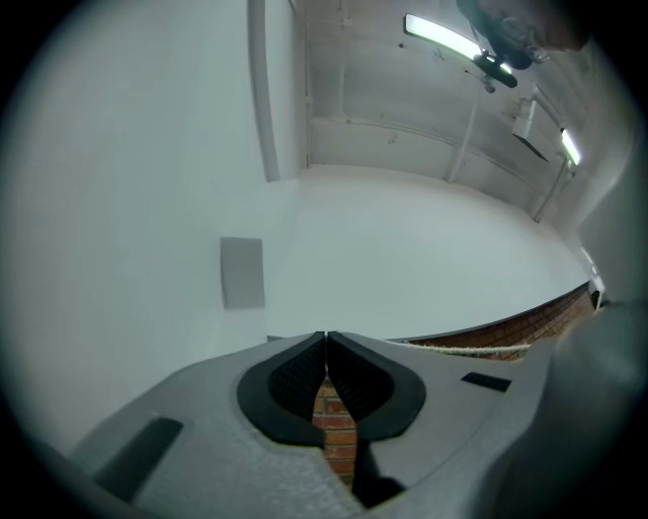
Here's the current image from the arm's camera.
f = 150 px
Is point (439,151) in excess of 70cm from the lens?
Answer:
yes
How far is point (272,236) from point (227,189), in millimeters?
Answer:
240
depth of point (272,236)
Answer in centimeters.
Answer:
53.7
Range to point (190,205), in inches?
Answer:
12.4
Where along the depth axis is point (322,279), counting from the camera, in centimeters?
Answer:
59.6
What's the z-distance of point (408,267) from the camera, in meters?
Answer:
0.640
